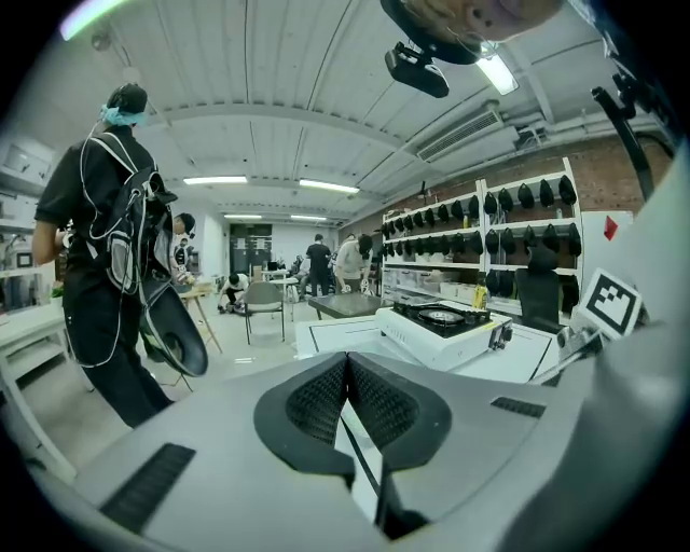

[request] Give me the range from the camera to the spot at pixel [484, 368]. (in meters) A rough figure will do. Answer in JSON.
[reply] {"answer_m": 0.3}
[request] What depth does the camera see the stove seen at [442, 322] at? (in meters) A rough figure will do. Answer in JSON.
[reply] {"answer_m": 0.3}
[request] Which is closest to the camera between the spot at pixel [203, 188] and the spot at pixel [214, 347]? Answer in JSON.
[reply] {"answer": "spot at pixel [214, 347]"}
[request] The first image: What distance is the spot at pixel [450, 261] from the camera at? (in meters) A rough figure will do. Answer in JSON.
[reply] {"answer_m": 2.2}
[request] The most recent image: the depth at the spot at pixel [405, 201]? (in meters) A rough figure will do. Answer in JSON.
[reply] {"answer_m": 3.6}
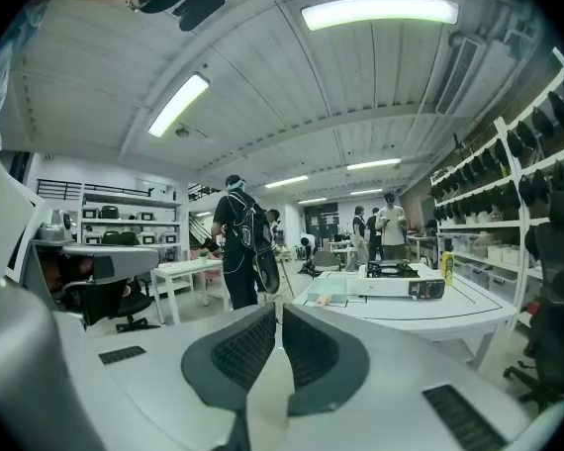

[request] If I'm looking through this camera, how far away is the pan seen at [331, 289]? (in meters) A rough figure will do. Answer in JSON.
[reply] {"answer_m": 0.7}
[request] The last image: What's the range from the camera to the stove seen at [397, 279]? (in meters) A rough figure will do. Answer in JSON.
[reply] {"answer_m": 0.4}
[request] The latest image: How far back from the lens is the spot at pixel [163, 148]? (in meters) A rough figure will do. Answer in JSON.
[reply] {"answer_m": 2.4}
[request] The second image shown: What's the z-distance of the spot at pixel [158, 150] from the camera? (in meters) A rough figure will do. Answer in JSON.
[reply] {"answer_m": 2.4}
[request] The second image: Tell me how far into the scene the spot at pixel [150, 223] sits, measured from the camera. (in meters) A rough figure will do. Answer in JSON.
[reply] {"answer_m": 2.2}
